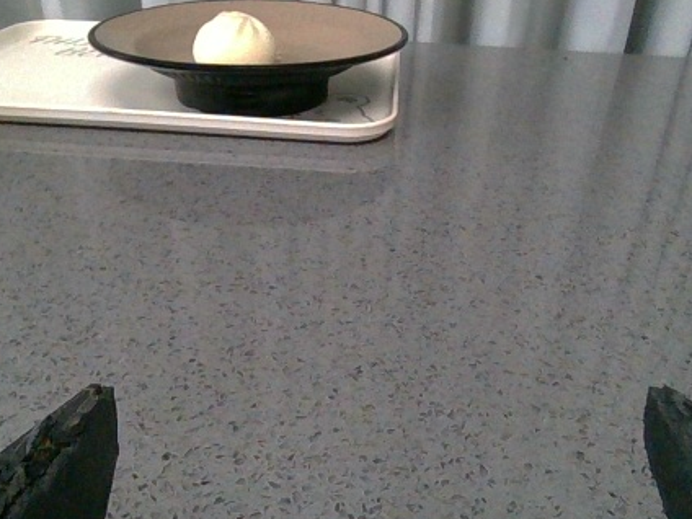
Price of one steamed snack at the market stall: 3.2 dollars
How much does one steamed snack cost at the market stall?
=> 3.2 dollars
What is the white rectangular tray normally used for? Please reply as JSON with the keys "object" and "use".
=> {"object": "tray", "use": "carrying or serving food and dishes"}
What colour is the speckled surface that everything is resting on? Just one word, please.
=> Grey
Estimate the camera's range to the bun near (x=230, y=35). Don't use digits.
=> Four hundred twenty-nine millimetres
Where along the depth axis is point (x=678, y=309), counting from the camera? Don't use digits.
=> Two hundred sixty-seven millimetres
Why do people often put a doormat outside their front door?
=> People use a doormat so that they can wipe dirt and water off their shoes before going inside.
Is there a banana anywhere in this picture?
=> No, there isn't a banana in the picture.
